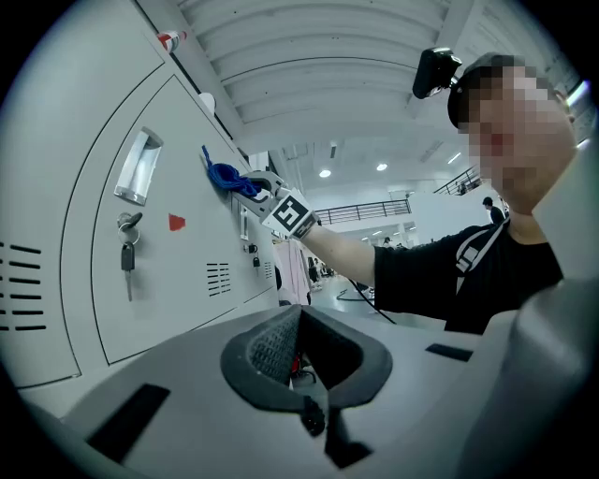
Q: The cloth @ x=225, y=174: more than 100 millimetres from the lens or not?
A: yes
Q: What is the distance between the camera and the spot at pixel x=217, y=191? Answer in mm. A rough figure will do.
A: 276 millimetres
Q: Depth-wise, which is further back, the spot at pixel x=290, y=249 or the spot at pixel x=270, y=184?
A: the spot at pixel x=290, y=249
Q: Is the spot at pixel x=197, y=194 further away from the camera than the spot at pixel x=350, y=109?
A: no
